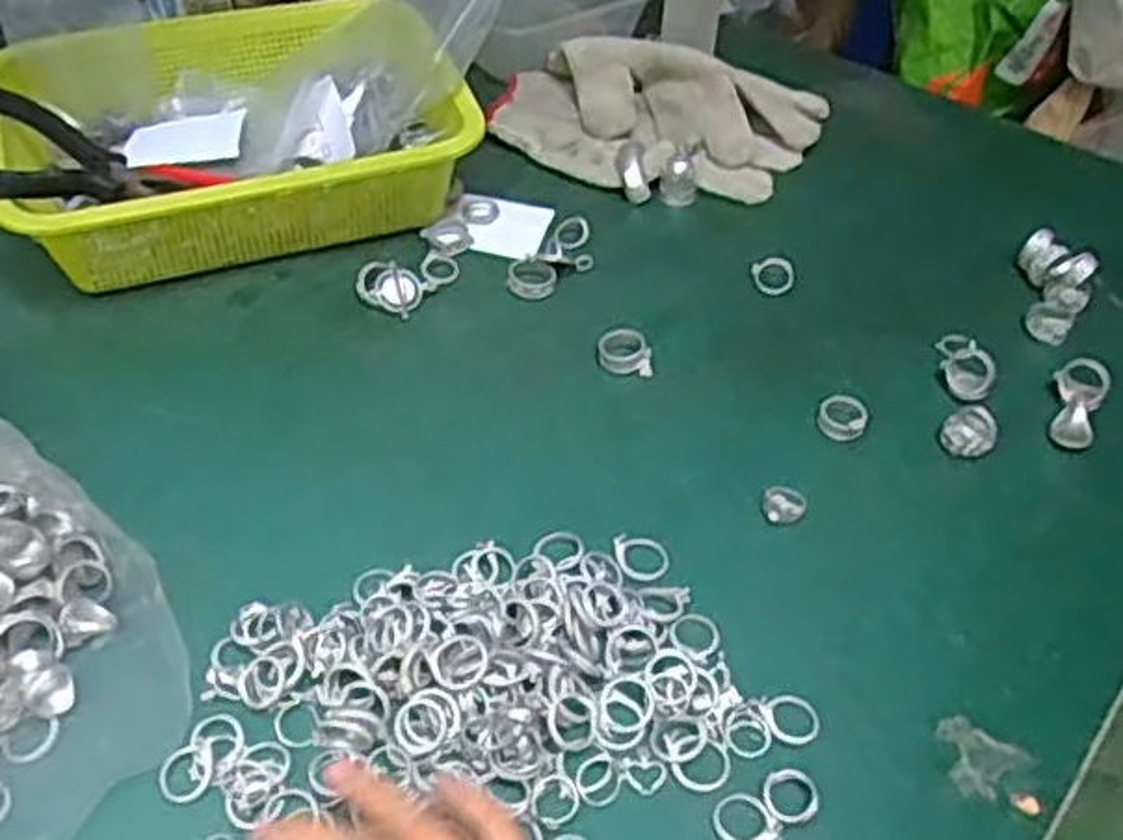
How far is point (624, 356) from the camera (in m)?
0.587
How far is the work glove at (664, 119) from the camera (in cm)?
73.7
